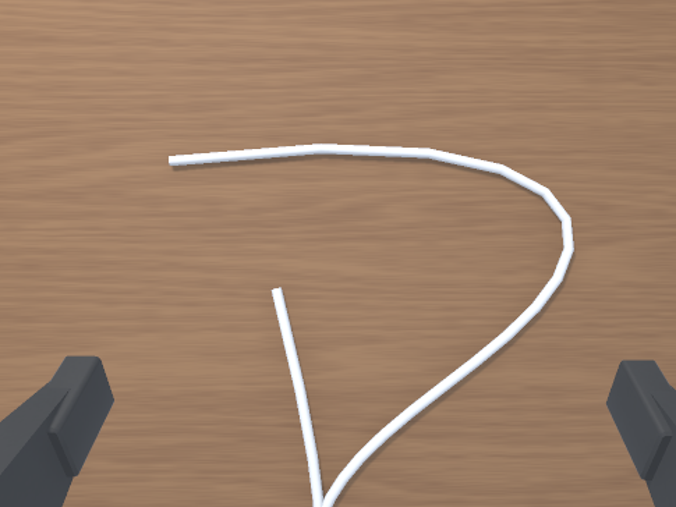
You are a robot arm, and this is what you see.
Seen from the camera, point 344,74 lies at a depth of 24.9 cm.
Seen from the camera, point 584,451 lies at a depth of 22.7 cm.
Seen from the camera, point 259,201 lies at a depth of 24.2 cm.
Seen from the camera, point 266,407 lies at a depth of 23.2 cm.
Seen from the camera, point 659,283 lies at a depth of 23.4 cm.
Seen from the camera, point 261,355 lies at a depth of 23.5 cm.
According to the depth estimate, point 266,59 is 25.0 cm from the camera.
